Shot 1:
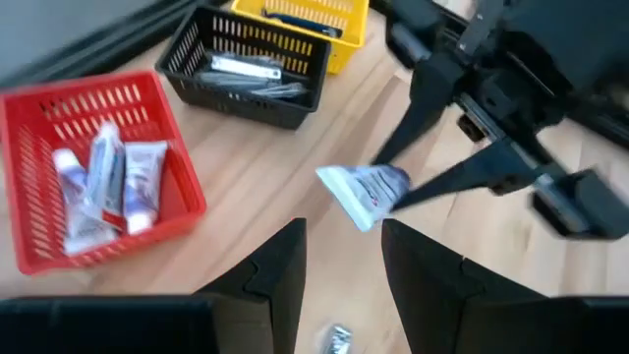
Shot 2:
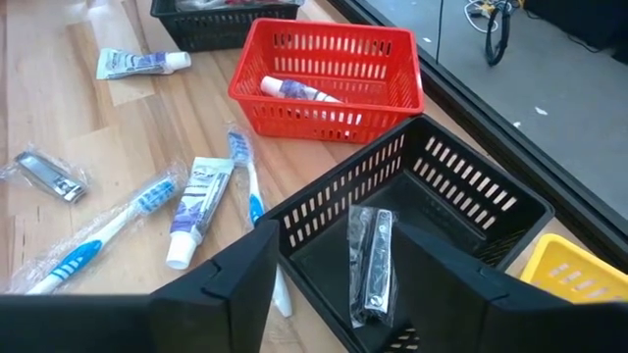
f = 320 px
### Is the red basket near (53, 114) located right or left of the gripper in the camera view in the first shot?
left

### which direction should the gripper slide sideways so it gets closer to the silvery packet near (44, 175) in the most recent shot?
left

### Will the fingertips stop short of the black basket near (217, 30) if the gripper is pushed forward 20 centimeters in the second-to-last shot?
yes

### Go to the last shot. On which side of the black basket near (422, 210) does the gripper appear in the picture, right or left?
left

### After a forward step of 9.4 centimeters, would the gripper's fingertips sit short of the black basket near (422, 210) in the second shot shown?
yes

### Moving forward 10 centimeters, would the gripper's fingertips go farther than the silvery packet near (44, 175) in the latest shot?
no

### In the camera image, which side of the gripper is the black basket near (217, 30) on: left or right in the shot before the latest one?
left

